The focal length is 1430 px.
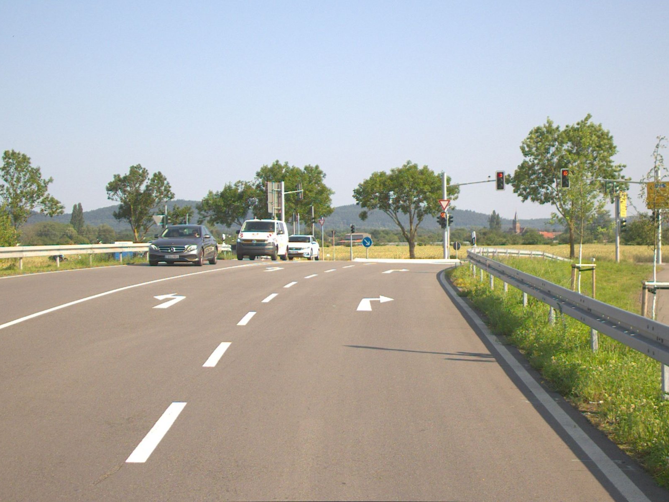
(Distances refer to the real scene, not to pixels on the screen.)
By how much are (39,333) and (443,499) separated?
11977 mm

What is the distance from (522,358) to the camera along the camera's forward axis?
1645 cm

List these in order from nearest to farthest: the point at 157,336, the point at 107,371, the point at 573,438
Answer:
the point at 573,438 < the point at 107,371 < the point at 157,336

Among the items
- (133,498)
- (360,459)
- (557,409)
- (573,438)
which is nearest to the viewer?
(133,498)

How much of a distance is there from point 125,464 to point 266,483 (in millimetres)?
1108

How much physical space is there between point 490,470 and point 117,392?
470cm

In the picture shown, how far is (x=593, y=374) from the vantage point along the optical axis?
43.1 ft

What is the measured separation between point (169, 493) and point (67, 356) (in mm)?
8283

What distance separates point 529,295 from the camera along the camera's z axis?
24764mm

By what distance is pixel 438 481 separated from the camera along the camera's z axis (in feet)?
28.2

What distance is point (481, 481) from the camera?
8.63 m

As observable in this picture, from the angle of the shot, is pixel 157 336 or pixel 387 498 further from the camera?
pixel 157 336

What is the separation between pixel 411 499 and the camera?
26.3 feet

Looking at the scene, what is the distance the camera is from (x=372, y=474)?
8.85 metres

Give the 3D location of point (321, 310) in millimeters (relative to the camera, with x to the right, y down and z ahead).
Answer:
(-226, 1003, 24266)

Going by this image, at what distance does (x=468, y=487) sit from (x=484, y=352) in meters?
8.74

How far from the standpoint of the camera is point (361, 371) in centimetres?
1492

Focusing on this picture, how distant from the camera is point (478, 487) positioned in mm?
8460

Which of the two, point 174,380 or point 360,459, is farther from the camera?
point 174,380

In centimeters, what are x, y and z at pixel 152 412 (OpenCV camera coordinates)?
(-147, 129, 1156)

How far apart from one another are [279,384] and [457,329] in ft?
24.5

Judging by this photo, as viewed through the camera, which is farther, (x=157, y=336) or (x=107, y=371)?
(x=157, y=336)

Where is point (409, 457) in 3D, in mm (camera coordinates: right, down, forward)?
(493, 1353, 9462)
